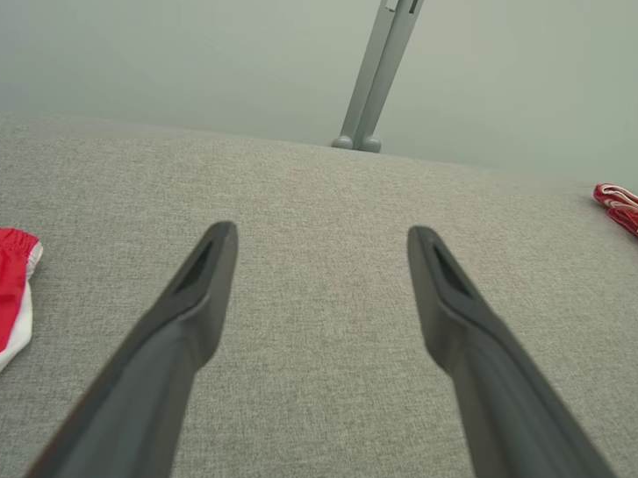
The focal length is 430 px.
From the camera's point of view, is the point at 488,415 or the point at 629,333 farther away?
point at 629,333
Out of the point at 461,88 and the point at 567,292, which one is the farther away?
point at 461,88
does the point at 473,305 exceed 5 cm in distance from the camera
yes
checking depth order, the point at 261,183 or the point at 20,76 nearer the camera?
point at 261,183
